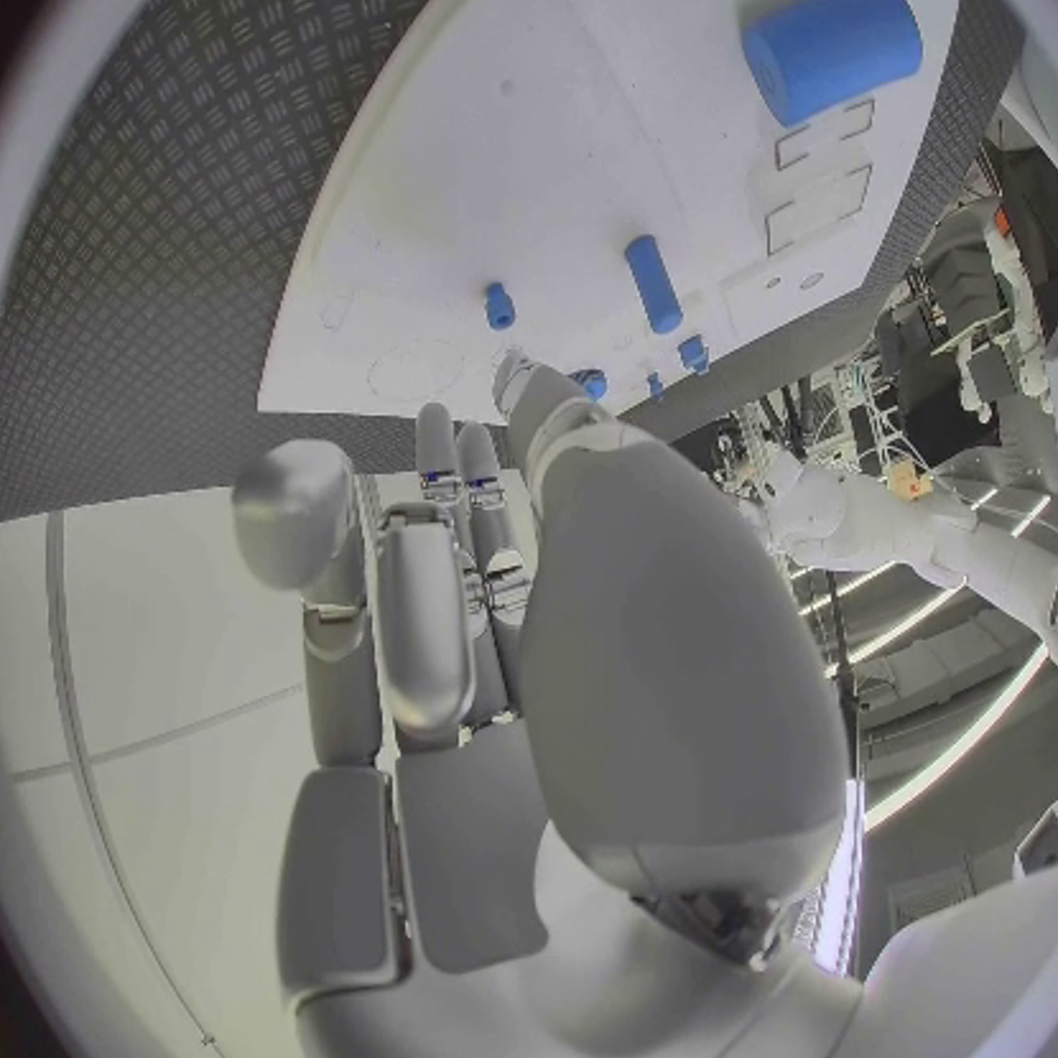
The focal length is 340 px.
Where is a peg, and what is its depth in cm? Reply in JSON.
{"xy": [656, 281], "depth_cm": 14.1}
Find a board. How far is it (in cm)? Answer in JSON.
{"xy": [562, 128], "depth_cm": 9.1}
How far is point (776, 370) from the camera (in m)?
0.480
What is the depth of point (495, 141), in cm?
8.8
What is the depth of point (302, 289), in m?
0.107
